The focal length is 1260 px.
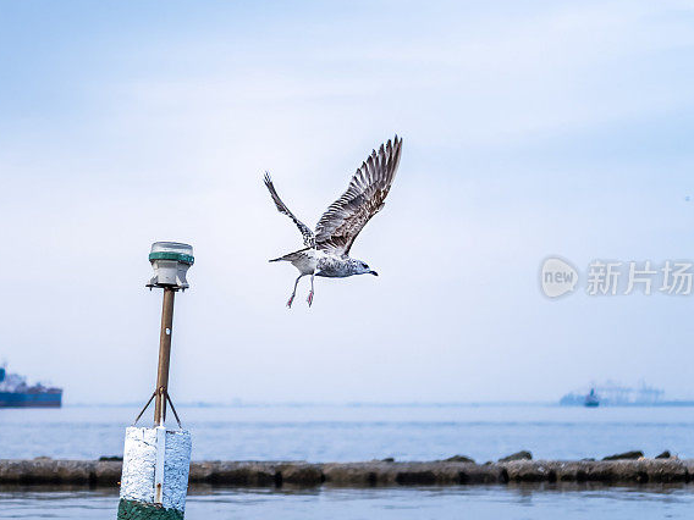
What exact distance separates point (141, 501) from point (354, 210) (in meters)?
4.04

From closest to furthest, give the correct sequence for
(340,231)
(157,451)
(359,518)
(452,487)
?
(157,451)
(340,231)
(359,518)
(452,487)

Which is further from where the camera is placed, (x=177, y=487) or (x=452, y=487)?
(x=452, y=487)

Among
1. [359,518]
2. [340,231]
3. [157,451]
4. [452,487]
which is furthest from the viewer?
[452,487]

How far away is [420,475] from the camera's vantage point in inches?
1509

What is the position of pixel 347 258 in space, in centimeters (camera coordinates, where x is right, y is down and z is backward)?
(1, -2, -1145)

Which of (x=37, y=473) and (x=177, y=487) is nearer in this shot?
(x=177, y=487)

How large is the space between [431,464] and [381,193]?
2658 centimetres

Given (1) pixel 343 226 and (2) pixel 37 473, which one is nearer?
(1) pixel 343 226

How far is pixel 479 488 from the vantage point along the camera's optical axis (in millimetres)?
36959

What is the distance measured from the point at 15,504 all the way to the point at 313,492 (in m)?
8.54

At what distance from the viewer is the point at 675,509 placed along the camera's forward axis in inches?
1209

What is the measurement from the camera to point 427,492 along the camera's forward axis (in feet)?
117

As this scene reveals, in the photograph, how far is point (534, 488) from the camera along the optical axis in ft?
121

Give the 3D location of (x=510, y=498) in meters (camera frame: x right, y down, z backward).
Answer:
(4.37, 6.40, -33.91)

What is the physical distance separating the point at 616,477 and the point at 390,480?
7.02 metres

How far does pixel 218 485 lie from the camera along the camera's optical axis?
37816 millimetres

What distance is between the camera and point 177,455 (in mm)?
10082

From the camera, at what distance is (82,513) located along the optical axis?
29811 millimetres

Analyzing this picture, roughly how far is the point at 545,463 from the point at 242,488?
371 inches

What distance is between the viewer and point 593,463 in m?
39.2

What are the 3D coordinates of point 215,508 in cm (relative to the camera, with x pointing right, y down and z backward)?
(-325, 615, -3116)

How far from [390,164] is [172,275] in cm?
393
